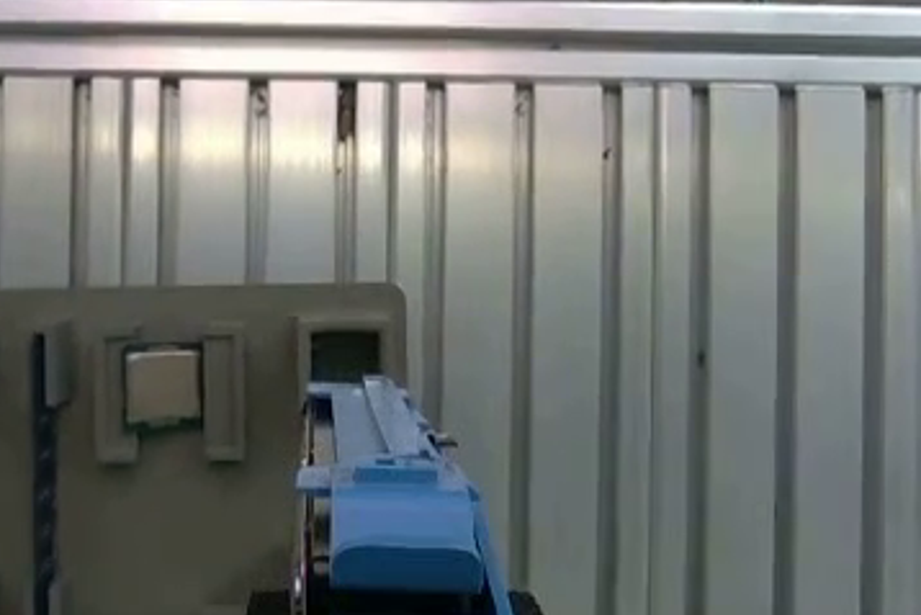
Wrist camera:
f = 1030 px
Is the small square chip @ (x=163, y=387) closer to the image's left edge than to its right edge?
Yes.
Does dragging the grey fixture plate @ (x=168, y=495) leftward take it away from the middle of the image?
Yes.
